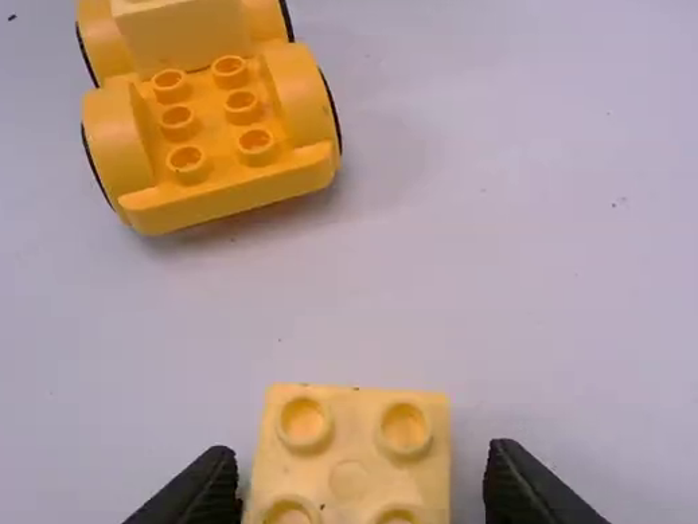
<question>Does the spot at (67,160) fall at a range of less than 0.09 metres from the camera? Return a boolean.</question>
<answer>false</answer>
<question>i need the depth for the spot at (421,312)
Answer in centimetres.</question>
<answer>~12.2 centimetres</answer>
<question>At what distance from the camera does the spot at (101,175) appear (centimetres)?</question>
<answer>~11.9 centimetres</answer>
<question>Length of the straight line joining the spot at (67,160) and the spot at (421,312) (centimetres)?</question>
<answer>~11.5 centimetres</answer>
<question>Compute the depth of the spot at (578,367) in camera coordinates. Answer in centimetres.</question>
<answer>~11.1 centimetres</answer>
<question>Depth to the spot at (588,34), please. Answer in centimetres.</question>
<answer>~18.2 centimetres</answer>
